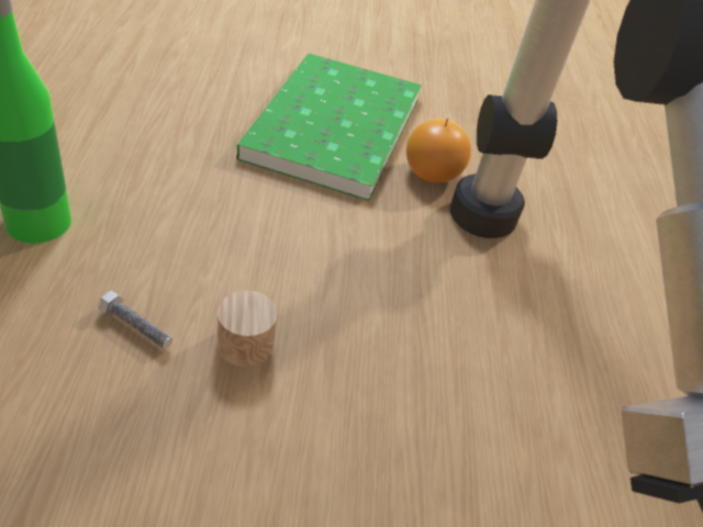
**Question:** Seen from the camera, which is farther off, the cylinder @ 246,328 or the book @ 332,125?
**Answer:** the book

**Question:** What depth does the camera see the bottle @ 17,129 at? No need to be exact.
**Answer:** approximately 56cm

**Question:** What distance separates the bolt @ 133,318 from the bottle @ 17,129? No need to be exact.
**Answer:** approximately 18cm

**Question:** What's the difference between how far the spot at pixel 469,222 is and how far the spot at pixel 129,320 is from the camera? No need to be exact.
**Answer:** approximately 15cm

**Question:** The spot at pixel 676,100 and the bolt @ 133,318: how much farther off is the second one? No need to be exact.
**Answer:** approximately 28cm

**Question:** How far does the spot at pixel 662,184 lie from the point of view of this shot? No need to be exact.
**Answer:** approximately 86cm

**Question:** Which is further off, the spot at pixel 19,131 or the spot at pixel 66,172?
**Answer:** the spot at pixel 66,172

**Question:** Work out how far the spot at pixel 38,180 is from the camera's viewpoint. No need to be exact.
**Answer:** approximately 61cm

